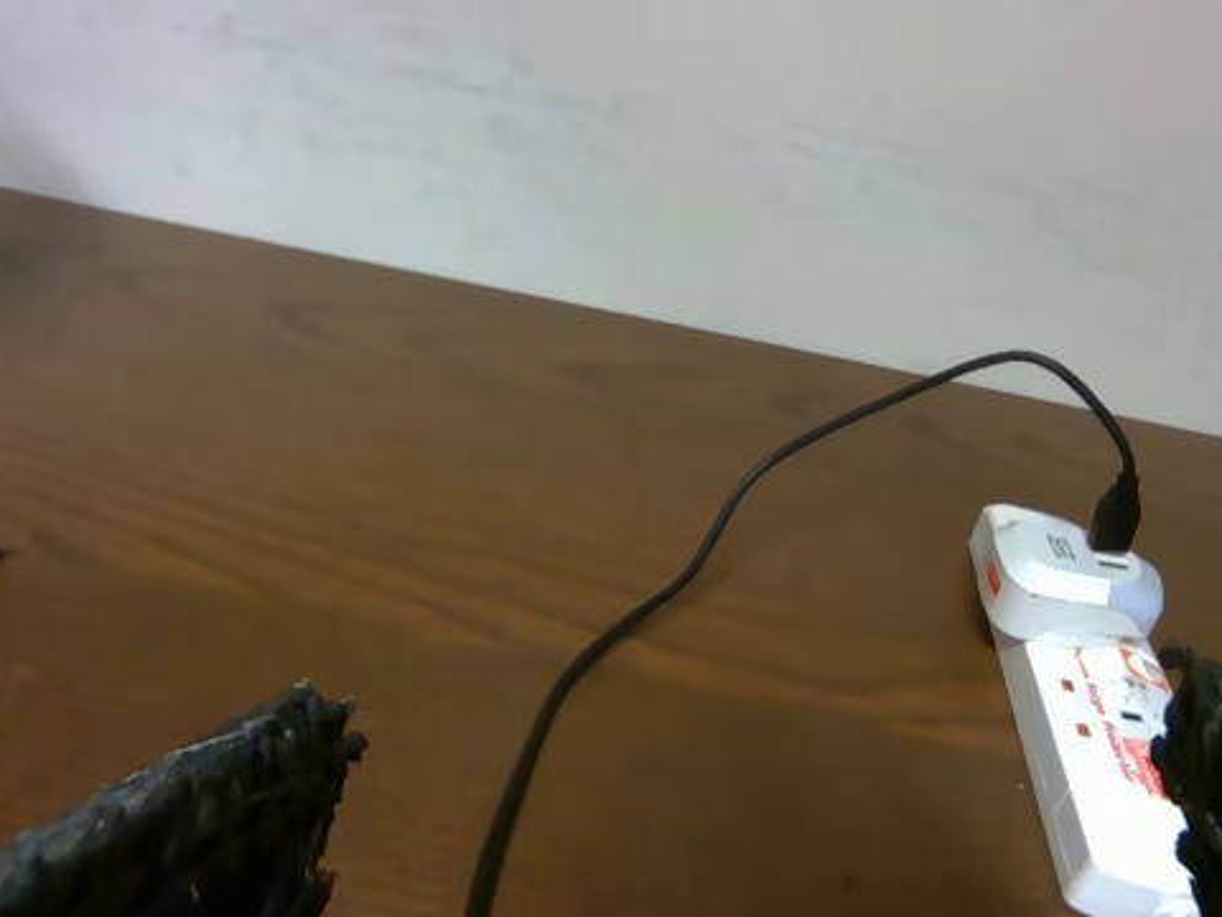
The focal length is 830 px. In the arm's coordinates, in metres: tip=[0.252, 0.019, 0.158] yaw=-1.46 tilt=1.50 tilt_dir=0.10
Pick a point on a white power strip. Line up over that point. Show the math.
White power strip: pixel (1070, 597)
Where the gripper would land: below the image
Error right in the image ≈ 0.152 m
Error up in the image ≈ 0.194 m
Image right, in the arm's axes = (cos(yaw), sin(yaw)) = (cos(-1.46), sin(-1.46)) = (0.111, -0.994)
Image up, in the arm's axes = (-sin(yaw), cos(yaw)) = (0.994, 0.111)
Move = error right * image right + error up * image up = 0.152 * (0.111, -0.994) + 0.194 * (0.994, 0.111) = (0.210, -0.130) m
Target = tip + move = (0.252, 0.019) + (0.210, -0.130) = (0.462, -0.111) m
Distance to move = sqrt(0.210^2 + (-0.130)^2) = 0.247 m
Lined up before the move (within 0.02 m)? 0.247 >= 0.02, so no
